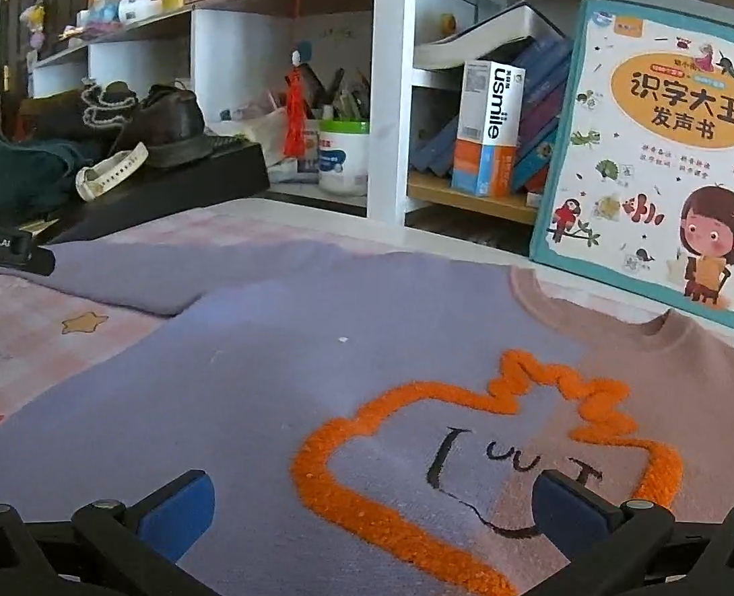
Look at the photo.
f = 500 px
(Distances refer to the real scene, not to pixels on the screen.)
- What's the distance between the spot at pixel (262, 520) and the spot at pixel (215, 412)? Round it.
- ~7 centimetres
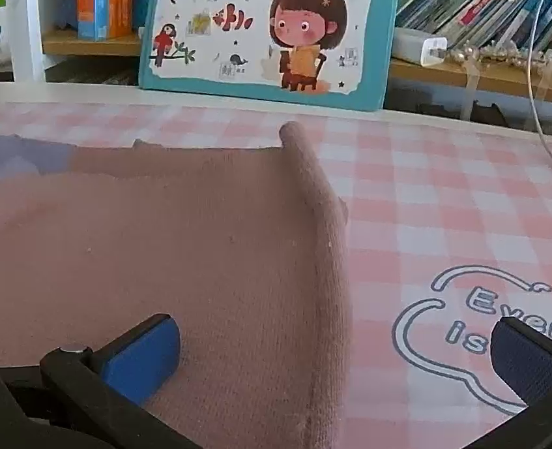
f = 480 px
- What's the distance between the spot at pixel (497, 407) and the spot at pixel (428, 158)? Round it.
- ~22 centimetres
